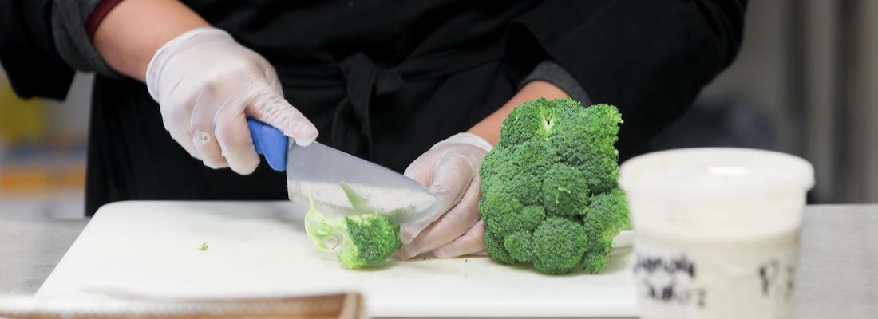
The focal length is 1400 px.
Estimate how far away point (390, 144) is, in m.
1.494
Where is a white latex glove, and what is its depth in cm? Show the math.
Location: (219, 98)
Opposite edges: (156, 51), (307, 143)
Size in the image = √((307 − 156)² + (143 − 51)²) = 177 px
Real size ≈ 16.8 cm
Distance from the camera = focal length × real size / size in the image = 1400 × 16.8 / 177 = 132.9 cm
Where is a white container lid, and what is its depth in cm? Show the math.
Location: (716, 191)
Opposite edges: (622, 188), (812, 185)
Size in the image = √((812 − 622)² + (188 − 185)²) = 190 px
Real size ≈ 11.8 cm
Distance from the camera = focal length × real size / size in the image = 1400 × 11.8 / 190 = 86.9 cm
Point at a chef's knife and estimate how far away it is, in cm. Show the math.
Location: (342, 179)
Opposite edges: (253, 143), (432, 213)
Size in the image = √((432 − 253)² + (213 − 143)²) = 192 px
Real size ≈ 17.2 cm
Distance from the camera = focal length × real size / size in the image = 1400 × 17.2 / 192 = 125.4 cm
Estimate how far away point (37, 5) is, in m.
1.417
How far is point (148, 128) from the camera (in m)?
1.551
